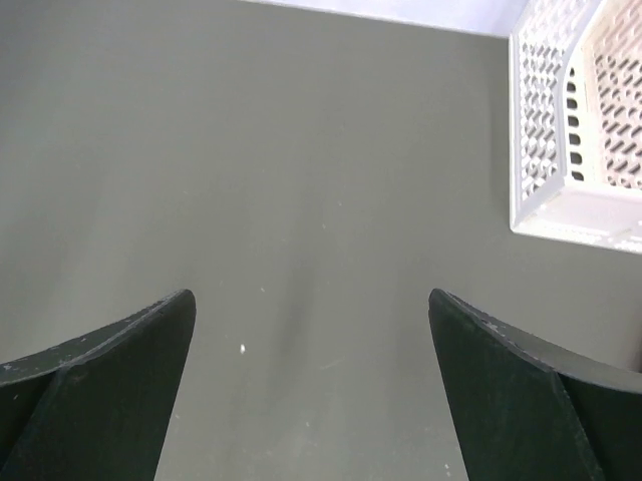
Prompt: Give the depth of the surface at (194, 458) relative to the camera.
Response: 29.0 cm

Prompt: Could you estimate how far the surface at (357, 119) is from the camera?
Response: 40.8 cm

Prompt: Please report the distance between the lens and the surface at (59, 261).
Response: 34.2 cm

